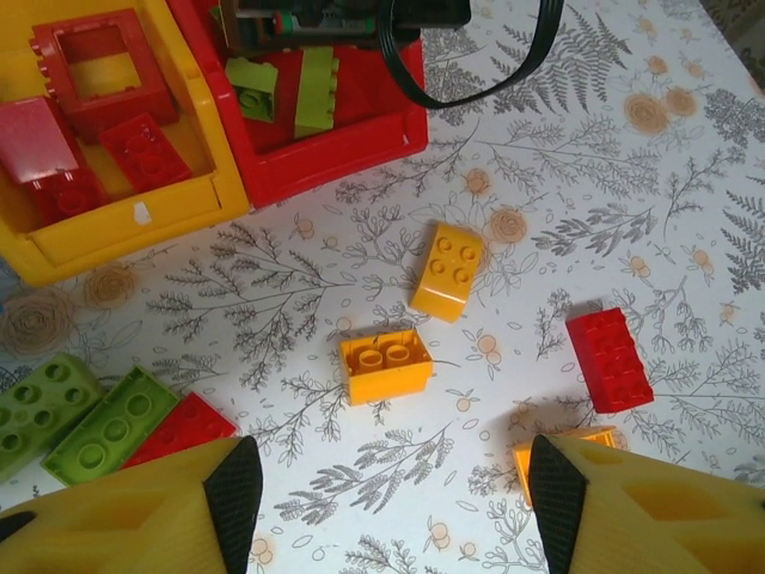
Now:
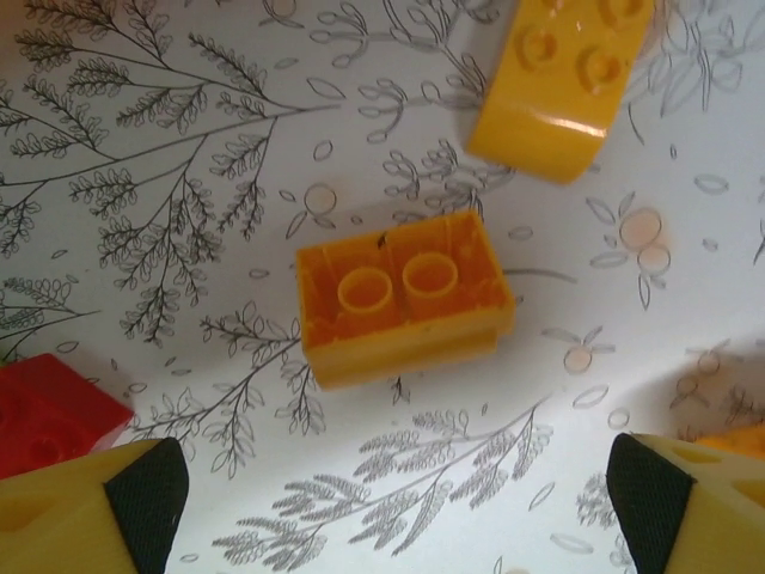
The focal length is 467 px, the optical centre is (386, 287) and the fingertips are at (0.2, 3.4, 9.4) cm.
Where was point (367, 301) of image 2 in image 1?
[372, 362]
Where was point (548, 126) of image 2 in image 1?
[443, 297]
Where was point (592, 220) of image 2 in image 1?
[465, 339]
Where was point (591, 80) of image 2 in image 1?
[458, 281]
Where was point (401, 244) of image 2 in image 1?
[384, 342]
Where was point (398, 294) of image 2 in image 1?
[385, 360]
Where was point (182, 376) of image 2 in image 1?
[268, 408]
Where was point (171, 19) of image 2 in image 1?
[282, 243]
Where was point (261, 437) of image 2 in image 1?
[306, 442]
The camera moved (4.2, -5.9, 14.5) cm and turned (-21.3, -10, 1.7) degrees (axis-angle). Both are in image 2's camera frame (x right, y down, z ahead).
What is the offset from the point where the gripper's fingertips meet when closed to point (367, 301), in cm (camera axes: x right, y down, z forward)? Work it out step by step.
Same point in image 1: (372, 362)
Lens distortion: small
Without the rotation = (372, 362) rotated by (21.3, 10, -1.7) degrees = (455, 185)
Disparity in y = 185 - 301 = -116 px
Pixels from centre = 185 - 287 = -102 px
Depth = (focal length * move down - pixels from centre * move ahead) / disparity = (467 * (-5.9) - (-102) * 14.5) / (-116) = (-2755.3 - (-1479)) / (-116) = -1276.3 / (-116) = 11.0 cm
Right of the camera = (x - centre x) * depth / focal length = (367 - 386) * 11.0 / 467 = -0.4 cm
Down from the camera = (y - centre y) * depth / focal length = (301 - 287) * 11.0 / 467 = 0.3 cm
From the fingertips = (right, down, depth) - fingertips = (-0.4, 0.3, 11.0) - (0.2, 3.4, 9.4) = (-0.6, -3.1, 1.6) cm
Between the fingers? no
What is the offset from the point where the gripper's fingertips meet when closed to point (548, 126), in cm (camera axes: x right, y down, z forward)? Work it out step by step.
Same point in image 1: (443, 297)
Lens distortion: small, but there's too little parallax to triangulate reliably
Depth by eye: about 11.6 cm
Right of the camera = (x - centre x) * depth / focal length = (548 - 386) * 11.6 / 467 = 4.0 cm
Down from the camera = (y - centre y) * depth / focal length = (126 - 287) * 11.6 / 467 = -4.0 cm
From the fingertips = (right, down, depth) - fingertips = (4.0, -4.0, 11.6) - (0.2, 3.4, 9.4) = (3.8, -7.4, 2.2) cm
Between the fingers? no
